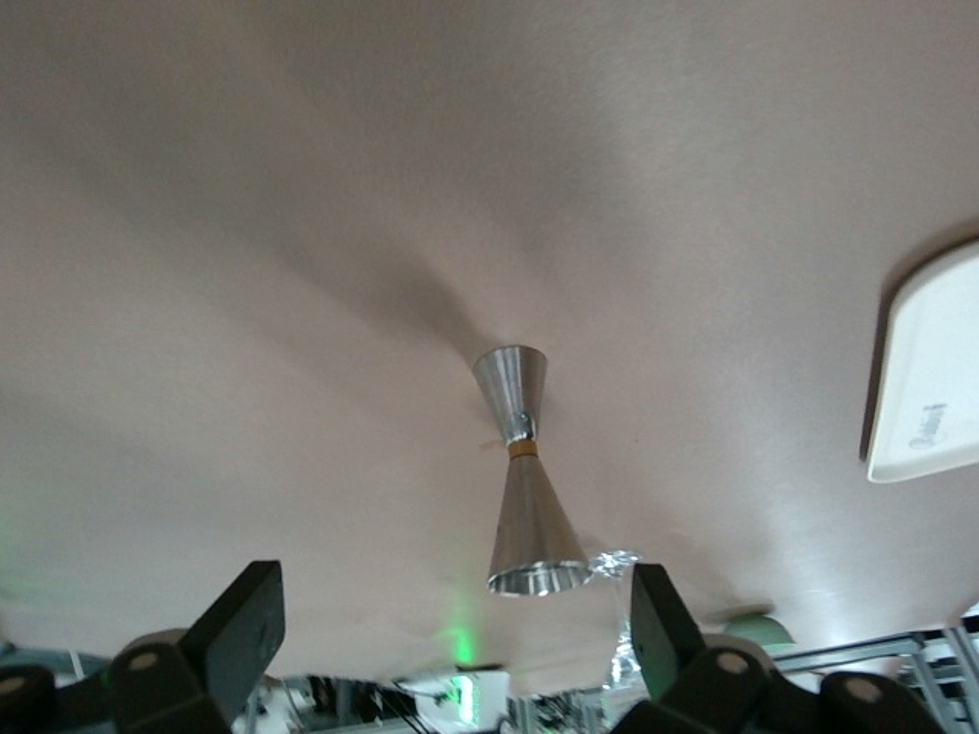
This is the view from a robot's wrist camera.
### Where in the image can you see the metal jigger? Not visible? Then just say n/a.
(520, 476)

